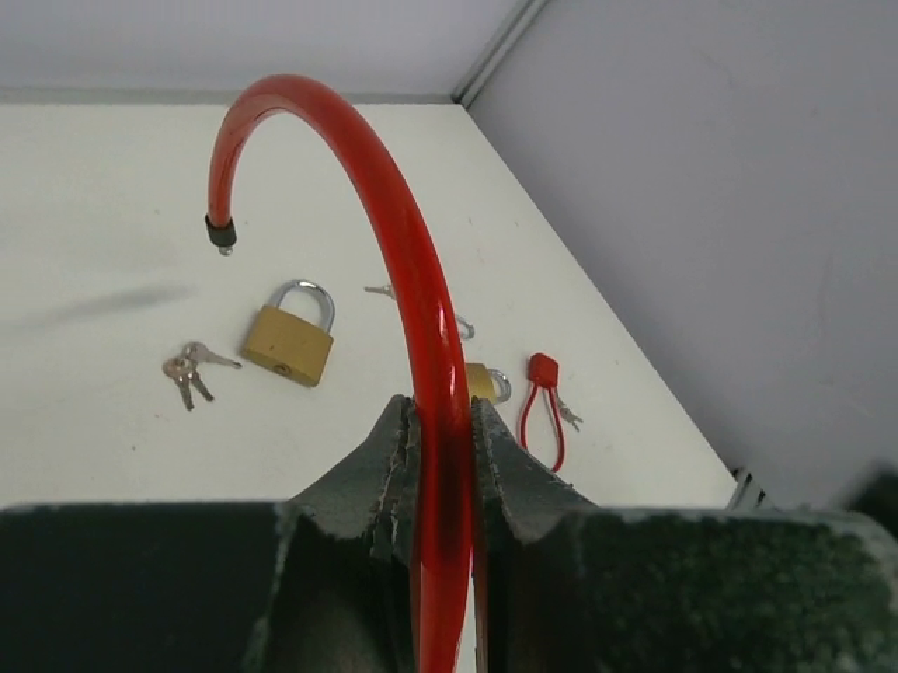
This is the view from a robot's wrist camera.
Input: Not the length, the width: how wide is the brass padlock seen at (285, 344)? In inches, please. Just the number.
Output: 2.6
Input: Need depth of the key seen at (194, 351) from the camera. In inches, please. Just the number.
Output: 16.6
